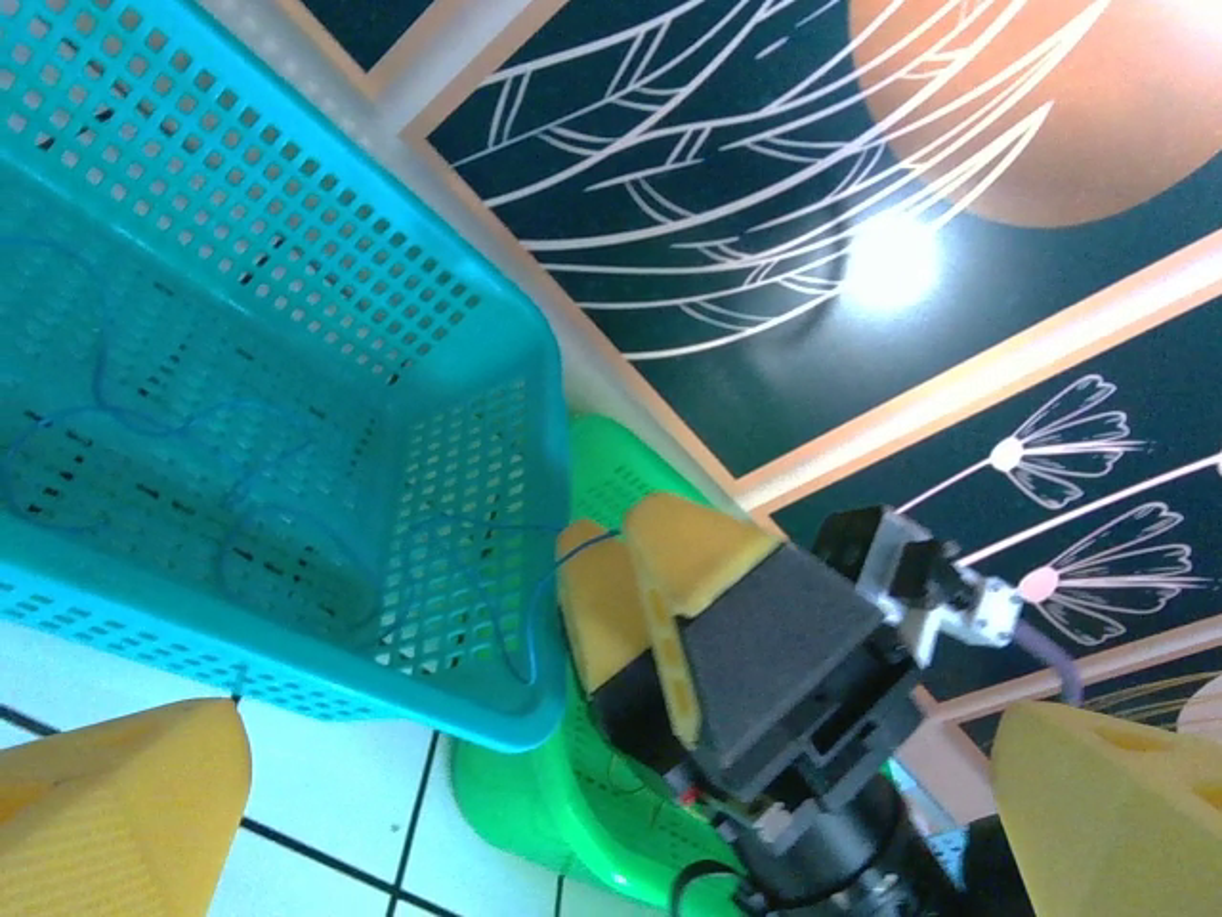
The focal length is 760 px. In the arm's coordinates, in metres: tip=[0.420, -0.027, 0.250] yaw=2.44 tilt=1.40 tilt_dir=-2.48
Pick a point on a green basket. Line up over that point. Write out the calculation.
Green basket: at (566, 803)
Going straight down, the gripper lands: below the image
Offset right in the image ~ 0.146 m
Offset up in the image ~ 0.081 m
Image right, in the arm's axes = (cos(yaw), sin(yaw)) = (cos(2.44), sin(2.44)) = (-0.764, 0.645)
Image up, in the arm's axes = (-sin(yaw), cos(yaw)) = (-0.645, -0.764)
Move = offset right * image right + offset up * image up = 0.146 * (-0.764, 0.645) + 0.081 * (-0.645, -0.764) = (-0.164, 0.032) m
New position = tip + move = (0.420, -0.027) + (-0.164, 0.032) = (0.256, 0.005) m
Distance to move = sqrt((-0.164)**2 + 0.032**2) = 0.167 m
Lined up to begin with (within 0.02 m)? 0.167 >= 0.02, so no
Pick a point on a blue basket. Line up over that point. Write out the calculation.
Blue basket: at (287, 453)
Going straight down, the gripper lands: below the image
Offset right in the image ~ 0.023 m
Offset up in the image ~ 0.237 m
Image right, in the arm's axes = (cos(yaw), sin(yaw)) = (cos(2.44), sin(2.44)) = (-0.764, 0.645)
Image up, in the arm's axes = (-sin(yaw), cos(yaw)) = (-0.645, -0.764)
Move = offset right * image right + offset up * image up = 0.023 * (-0.764, 0.645) + 0.237 * (-0.645, -0.764) = (-0.170, -0.166) m
New position = tip + move = (0.420, -0.027) + (-0.170, -0.166) = (0.250, -0.193) m
Distance to move = sqrt((-0.170)**2 + (-0.166)**2) = 0.238 m
Lined up to begin with (within 0.02 m)? 0.238 >= 0.02, so no
